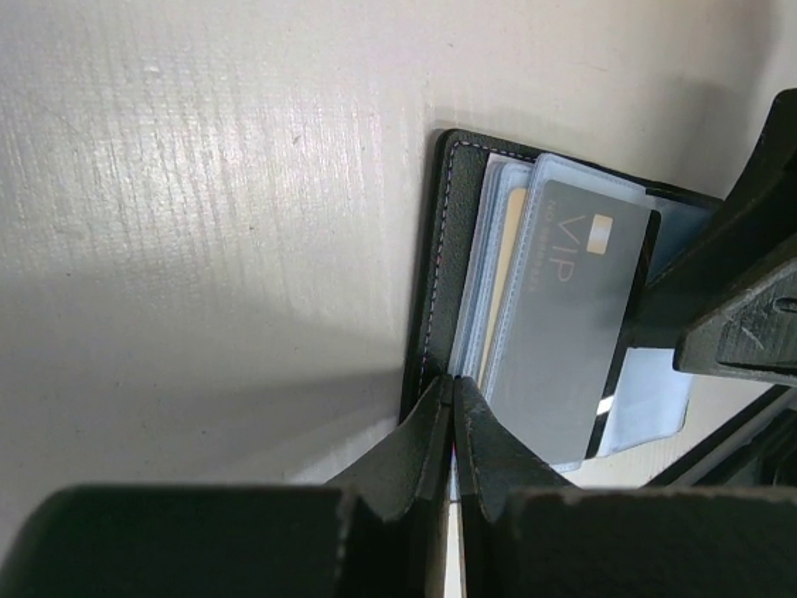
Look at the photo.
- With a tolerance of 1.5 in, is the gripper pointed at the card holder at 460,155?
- no
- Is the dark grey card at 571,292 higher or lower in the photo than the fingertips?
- The dark grey card at 571,292 is higher in the photo.
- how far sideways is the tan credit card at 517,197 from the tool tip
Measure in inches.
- 0.7 in right, roughly.
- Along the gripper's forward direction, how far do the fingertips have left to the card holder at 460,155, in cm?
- Approximately 3.4 cm.
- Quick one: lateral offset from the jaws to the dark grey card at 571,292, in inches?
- Should be 1.4 in right.
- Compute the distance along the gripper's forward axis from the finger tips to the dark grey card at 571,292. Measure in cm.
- 2.8 cm along the approach axis.
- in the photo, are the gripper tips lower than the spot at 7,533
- No.
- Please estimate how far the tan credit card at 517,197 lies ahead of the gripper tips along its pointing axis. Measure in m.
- About 0.032 m, forward only.
